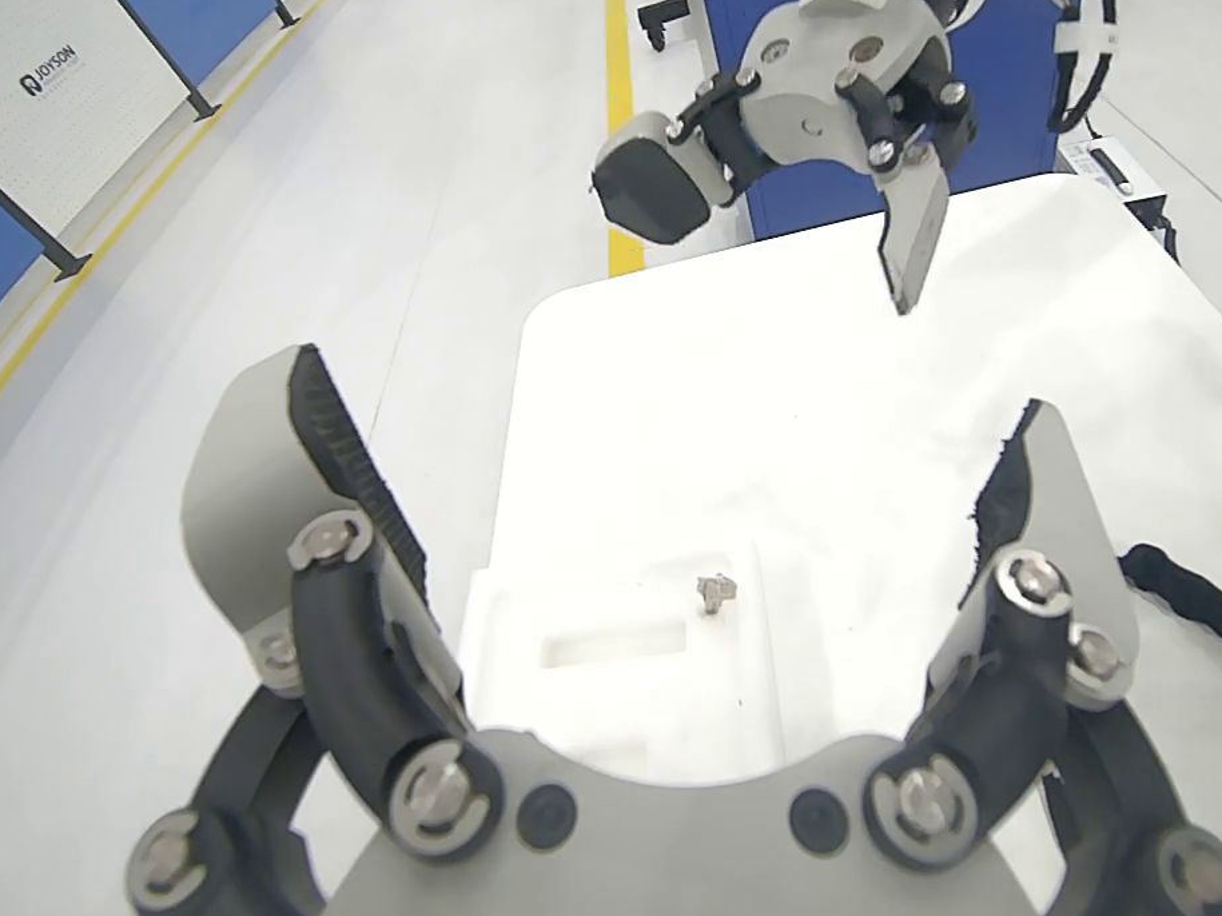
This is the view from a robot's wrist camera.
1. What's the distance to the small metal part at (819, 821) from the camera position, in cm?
5.7
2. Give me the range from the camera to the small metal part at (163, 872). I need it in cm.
5.9
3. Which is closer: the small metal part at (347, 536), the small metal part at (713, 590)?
small metal part at (347, 536)
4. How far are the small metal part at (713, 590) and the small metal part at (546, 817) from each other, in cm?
35.6
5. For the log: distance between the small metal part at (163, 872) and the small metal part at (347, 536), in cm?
3.9
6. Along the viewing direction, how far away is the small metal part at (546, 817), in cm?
5.6
